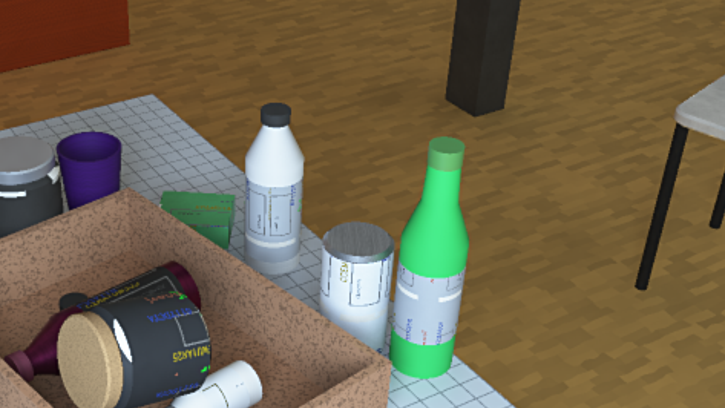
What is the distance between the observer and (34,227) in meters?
1.079

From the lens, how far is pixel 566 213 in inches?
116.04

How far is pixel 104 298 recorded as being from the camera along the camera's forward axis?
1003mm

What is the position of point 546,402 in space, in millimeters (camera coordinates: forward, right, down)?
(2302, 375, 408)

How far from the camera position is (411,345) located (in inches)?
40.29

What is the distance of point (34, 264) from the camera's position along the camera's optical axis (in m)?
1.091

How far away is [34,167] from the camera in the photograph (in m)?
1.065

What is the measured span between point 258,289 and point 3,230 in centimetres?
27.4

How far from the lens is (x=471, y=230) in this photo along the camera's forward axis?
2.848 meters

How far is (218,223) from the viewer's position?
3.911ft

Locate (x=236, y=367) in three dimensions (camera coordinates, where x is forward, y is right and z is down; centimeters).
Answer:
(96.4, -11.0, 14.4)

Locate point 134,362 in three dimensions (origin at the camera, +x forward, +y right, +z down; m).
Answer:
(0.846, -0.178, 0.124)

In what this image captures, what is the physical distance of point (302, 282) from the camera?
1158mm
